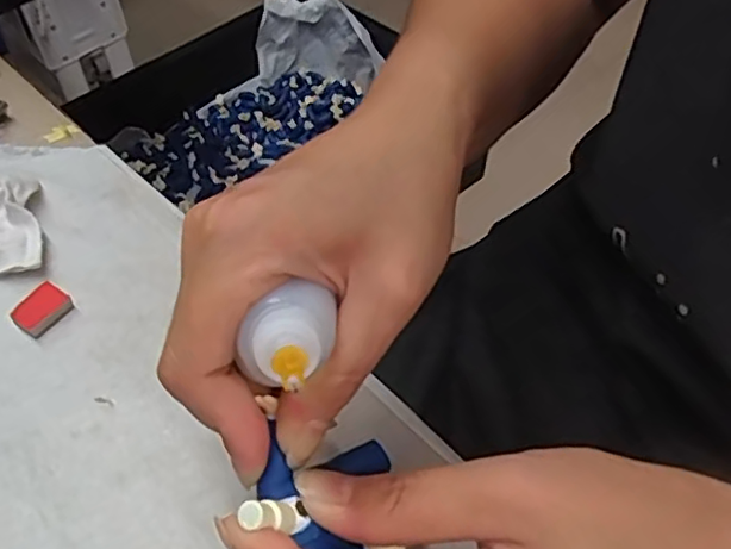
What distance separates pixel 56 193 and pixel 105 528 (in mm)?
180

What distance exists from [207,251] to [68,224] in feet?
0.631

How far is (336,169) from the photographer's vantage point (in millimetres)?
181

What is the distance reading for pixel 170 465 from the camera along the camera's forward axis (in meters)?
0.245

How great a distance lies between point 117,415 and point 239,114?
539 millimetres

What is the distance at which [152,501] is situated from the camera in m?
0.237

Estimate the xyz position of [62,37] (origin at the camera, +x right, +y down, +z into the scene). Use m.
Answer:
(-0.527, -0.411, 1.177)

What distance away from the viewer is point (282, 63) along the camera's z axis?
30.79 inches

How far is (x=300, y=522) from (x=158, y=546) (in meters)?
0.077

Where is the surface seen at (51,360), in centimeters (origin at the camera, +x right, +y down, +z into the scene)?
(-12.9, 3.5, 27.6)

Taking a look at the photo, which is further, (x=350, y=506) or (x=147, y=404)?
(x=147, y=404)

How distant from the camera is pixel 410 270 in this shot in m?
0.184

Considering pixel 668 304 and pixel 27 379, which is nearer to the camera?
pixel 668 304

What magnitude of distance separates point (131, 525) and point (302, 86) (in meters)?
0.611

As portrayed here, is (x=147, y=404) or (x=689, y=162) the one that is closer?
(x=689, y=162)

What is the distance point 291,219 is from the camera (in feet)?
0.555

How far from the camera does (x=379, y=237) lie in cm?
18.1

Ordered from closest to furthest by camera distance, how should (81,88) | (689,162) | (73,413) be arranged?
(689,162) < (73,413) < (81,88)

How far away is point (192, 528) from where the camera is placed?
0.757 ft

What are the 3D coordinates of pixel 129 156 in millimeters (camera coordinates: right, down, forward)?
(-244, -121, 703)

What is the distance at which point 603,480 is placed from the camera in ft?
0.574

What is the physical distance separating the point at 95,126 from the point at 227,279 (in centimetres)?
57.6

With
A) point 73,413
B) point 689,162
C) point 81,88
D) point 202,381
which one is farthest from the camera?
point 81,88
